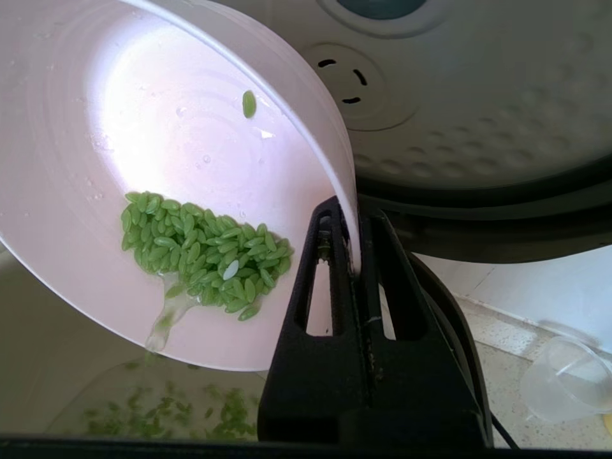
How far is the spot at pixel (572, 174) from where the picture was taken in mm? About 171 mm.
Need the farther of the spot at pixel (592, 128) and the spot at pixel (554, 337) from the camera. The spot at pixel (554, 337) is the farther one.
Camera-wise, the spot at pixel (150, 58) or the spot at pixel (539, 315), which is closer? The spot at pixel (150, 58) sits closer.
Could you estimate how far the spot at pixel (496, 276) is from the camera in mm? 442 mm, roughly.
